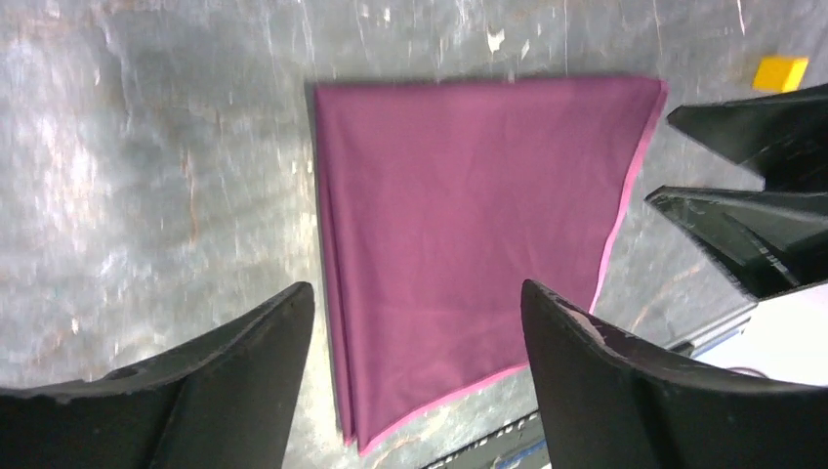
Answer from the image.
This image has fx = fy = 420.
lateral offset of the small yellow cube from the gripper fingers, in millimetres?
Answer:
right: 316 mm
With 250 mm more along my pointing direction, would I still be short of the cloth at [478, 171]?
Answer:
no
How far apart sideways are the gripper tips and the cloth, and in what direction, in millimetres?
Answer:
right: 38 mm
